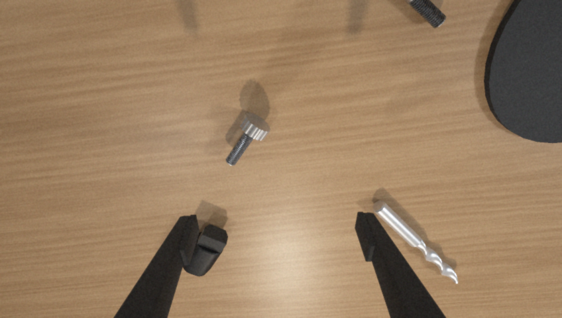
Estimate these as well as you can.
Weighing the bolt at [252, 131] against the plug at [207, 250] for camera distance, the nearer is the bolt.
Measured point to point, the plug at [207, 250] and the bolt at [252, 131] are 0.09 m apart.
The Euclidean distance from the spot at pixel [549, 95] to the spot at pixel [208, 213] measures 0.19 m.
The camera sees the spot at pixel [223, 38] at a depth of 0.13 m.
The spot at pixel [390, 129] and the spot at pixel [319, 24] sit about 0.06 m from each other.
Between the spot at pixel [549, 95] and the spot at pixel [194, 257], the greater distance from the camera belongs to the spot at pixel [194, 257].
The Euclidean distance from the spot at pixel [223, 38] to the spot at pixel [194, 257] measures 0.13 m.
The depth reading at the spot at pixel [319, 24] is 0.12 m.
